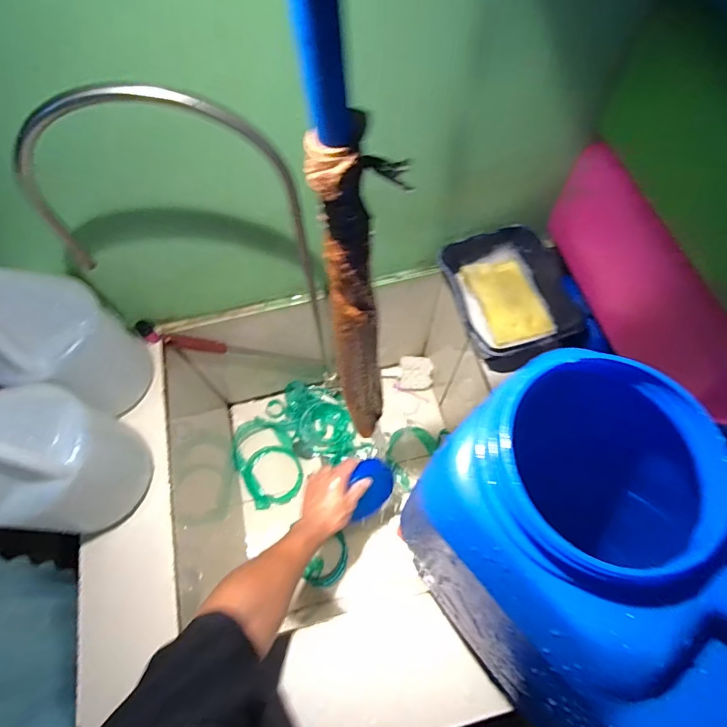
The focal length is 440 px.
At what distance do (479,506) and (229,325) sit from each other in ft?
2.927

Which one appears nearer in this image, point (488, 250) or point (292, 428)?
point (488, 250)

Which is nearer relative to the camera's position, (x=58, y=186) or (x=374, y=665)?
(x=58, y=186)

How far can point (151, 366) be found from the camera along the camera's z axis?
68.2cm

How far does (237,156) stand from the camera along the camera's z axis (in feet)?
1.918

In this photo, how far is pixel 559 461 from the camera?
0.375 m

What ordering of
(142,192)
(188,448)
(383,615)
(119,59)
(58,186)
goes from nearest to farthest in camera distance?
(58,186) → (142,192) → (119,59) → (383,615) → (188,448)

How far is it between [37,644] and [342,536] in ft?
1.758

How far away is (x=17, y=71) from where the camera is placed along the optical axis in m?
0.519

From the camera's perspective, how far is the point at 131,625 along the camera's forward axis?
549mm

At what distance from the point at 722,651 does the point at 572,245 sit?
0.533m

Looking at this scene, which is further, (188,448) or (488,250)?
(188,448)

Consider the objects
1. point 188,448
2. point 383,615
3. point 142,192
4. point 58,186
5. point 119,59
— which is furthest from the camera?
point 188,448

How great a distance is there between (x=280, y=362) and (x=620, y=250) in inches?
29.97

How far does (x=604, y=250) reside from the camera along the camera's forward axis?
58.9cm

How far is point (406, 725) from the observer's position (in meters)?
0.523

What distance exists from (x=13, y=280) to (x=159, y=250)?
0.187 m

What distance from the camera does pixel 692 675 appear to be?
22.7 cm

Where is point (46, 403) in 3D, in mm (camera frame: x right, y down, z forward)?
(-340, 43, 471)

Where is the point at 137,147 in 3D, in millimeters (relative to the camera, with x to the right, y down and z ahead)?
(-245, -234, 475)

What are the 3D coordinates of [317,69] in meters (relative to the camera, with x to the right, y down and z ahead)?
(-0.019, -0.122, 0.181)

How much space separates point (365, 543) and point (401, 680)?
362 mm

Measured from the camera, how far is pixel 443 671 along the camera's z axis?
0.553 meters
